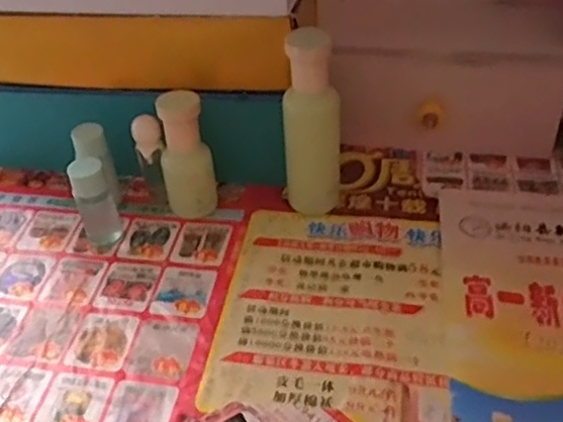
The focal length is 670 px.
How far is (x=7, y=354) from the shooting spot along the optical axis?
473mm

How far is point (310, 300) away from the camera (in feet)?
1.646

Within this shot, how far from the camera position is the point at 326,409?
0.427 m

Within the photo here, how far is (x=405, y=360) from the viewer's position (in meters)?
0.458

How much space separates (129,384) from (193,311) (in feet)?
0.244

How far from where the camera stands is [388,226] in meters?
0.562

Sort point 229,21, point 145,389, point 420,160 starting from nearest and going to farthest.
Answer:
1. point 145,389
2. point 229,21
3. point 420,160

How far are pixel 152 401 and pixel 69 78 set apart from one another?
1.032 ft

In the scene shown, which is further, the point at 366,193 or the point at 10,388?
the point at 366,193

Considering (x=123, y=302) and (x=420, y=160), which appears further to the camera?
(x=420, y=160)

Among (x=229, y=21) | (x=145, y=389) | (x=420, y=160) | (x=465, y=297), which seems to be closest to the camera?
(x=145, y=389)

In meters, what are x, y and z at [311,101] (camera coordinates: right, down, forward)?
(0.023, -0.083, 0.510)

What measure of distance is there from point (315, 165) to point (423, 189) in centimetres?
10.7

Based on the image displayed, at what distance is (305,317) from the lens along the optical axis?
1.603 ft

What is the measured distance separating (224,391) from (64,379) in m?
0.112

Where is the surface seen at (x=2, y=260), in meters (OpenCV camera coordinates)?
(-0.231, 0.042, 0.548)

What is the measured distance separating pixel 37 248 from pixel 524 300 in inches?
15.22

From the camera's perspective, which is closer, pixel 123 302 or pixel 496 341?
pixel 496 341

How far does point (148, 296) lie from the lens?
50.9cm

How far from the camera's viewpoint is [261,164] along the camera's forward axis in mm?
604

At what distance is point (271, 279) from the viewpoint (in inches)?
20.42

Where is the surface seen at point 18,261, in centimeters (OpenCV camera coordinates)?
(-21.7, 4.2, 54.6)

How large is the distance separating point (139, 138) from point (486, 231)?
29.4cm
